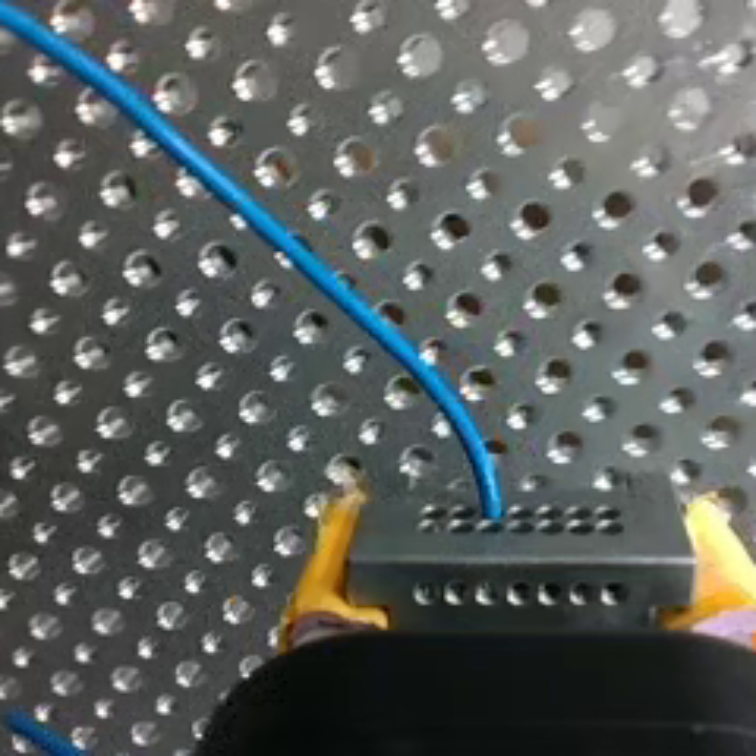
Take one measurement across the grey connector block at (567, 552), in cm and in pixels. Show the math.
Physical size ≈ 4.0 cm
Edge pixels: (351, 552), (691, 552)
Size in pixels = 691 - 351 = 340 px
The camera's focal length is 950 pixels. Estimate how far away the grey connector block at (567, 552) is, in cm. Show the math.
Depth = focal length · physical size / size in pixels = 950 · 4.0 / 340 = 11.2 cm
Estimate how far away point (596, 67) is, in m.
0.217
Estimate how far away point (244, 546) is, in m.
0.267
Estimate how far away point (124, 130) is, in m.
0.231
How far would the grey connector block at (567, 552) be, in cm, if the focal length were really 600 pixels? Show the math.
Depth = focal length · physical size / size in pixels = 600 · 4.0 / 340 = 7.1 cm
